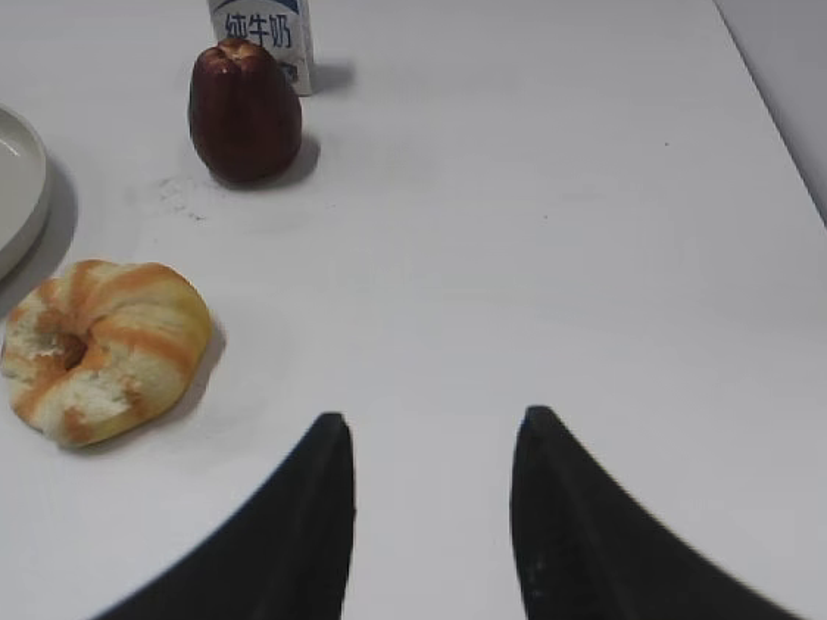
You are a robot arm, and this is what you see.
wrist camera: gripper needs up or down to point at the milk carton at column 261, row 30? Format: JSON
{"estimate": "up"}

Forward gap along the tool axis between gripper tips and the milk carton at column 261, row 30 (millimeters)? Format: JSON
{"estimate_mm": 415}

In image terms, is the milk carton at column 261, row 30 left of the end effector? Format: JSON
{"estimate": true}

